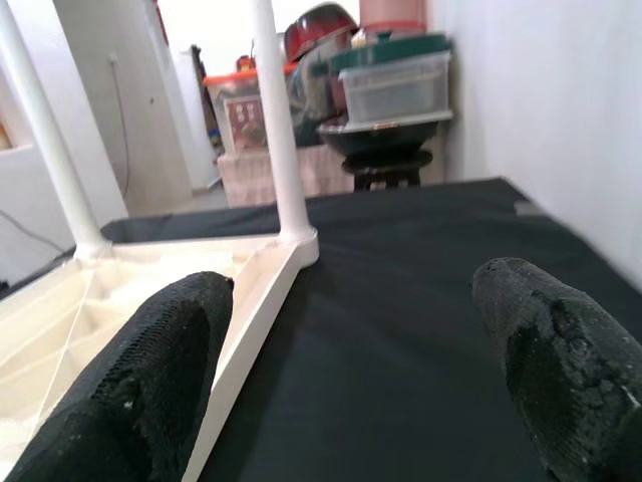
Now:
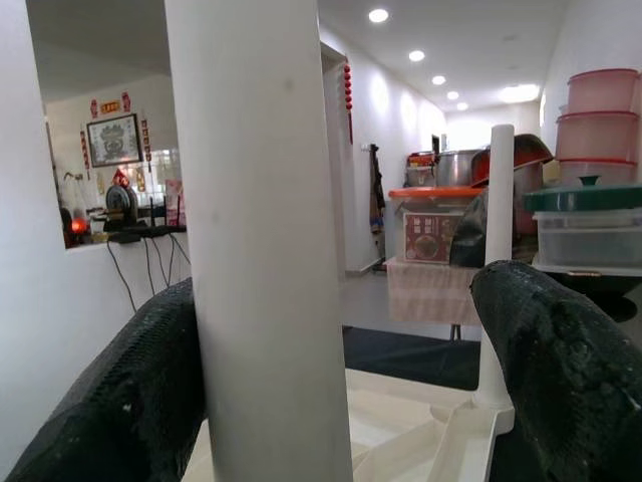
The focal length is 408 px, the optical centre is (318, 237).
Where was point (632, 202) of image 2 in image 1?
[418, 50]
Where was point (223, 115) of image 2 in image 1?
out of view
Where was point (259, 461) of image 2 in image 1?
out of view
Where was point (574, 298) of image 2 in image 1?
on the gripper
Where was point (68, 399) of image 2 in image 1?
on the gripper
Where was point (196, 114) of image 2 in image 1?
out of view
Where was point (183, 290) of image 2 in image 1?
on the gripper
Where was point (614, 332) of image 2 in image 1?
on the gripper
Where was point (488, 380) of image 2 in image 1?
[283, 208]
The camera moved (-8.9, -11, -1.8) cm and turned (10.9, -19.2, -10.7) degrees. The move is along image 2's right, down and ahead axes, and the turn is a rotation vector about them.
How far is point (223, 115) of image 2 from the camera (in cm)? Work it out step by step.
Match in image 1: out of view, so can't triangulate
Depth by eye ~ 6.9 cm
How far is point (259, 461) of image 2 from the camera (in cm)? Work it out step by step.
Match in image 1: out of view, so can't triangulate
Depth by eye ~ 7.3 cm
